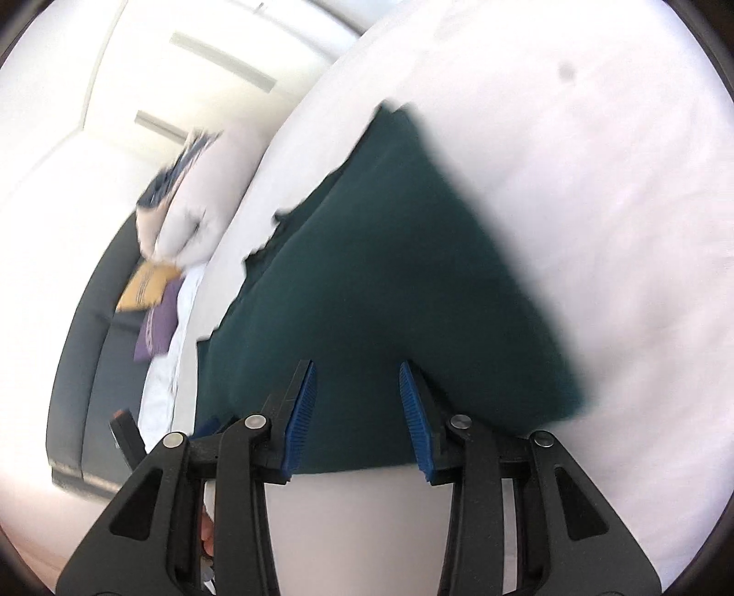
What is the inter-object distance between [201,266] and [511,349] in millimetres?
1359

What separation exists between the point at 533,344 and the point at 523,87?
16.8cm

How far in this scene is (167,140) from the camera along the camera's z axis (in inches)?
73.48

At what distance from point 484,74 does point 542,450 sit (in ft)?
0.810

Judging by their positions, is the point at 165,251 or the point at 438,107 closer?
the point at 438,107

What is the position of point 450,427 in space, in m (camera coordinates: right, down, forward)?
(0.027, 0.035, 0.071)

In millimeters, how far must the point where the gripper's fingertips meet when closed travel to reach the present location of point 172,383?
1118

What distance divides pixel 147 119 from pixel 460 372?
2.945 m

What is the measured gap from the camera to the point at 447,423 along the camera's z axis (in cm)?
7.3

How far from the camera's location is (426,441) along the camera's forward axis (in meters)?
0.069

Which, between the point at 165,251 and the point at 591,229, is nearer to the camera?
the point at 591,229

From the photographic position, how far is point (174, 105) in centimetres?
159.8

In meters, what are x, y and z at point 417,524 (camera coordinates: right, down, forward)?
(0.025, 0.088, 0.087)

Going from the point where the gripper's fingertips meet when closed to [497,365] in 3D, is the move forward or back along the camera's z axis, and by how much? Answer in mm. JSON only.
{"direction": "back", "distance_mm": 43}

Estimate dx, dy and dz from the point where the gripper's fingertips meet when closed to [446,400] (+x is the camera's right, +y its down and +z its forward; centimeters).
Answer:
(3.1, -0.3, -3.8)

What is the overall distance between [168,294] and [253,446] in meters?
1.375

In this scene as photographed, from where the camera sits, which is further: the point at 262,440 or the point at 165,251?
the point at 165,251

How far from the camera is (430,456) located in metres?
0.064

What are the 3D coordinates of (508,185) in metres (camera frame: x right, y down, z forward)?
(0.075, -0.057, 0.115)

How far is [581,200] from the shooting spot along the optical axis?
0.270 feet

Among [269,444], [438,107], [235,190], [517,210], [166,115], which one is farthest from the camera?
[166,115]

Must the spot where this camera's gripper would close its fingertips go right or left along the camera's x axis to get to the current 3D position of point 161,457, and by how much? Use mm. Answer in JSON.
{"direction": "left", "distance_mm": 50}

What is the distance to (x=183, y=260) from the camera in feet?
3.873

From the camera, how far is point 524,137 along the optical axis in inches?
4.45

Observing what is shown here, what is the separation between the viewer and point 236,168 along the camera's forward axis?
41.33 inches

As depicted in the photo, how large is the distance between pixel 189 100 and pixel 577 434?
8.881 ft

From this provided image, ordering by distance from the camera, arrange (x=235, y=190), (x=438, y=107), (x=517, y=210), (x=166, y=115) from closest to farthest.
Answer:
(x=517, y=210) → (x=438, y=107) → (x=235, y=190) → (x=166, y=115)
